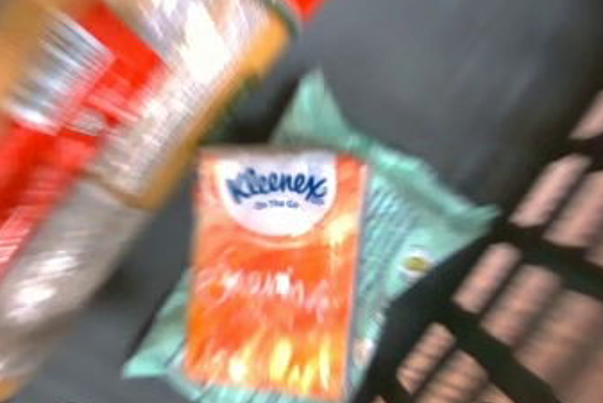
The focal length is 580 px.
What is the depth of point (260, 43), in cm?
17.8
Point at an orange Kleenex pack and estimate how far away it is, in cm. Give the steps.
Pixel: (280, 199)
Endpoints: (261, 390), (285, 151)
Size in pixels = sqrt((285 - 261)^2 + (390 - 151)^2) = 240 px
Real size ≈ 7.7 cm
Depth = focal length * real size / size in pixels = 580 * 7.7 / 240 = 18.6 cm
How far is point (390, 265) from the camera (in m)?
0.207
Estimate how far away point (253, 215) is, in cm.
18.0
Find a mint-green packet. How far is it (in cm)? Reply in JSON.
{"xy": [423, 222], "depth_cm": 20.7}
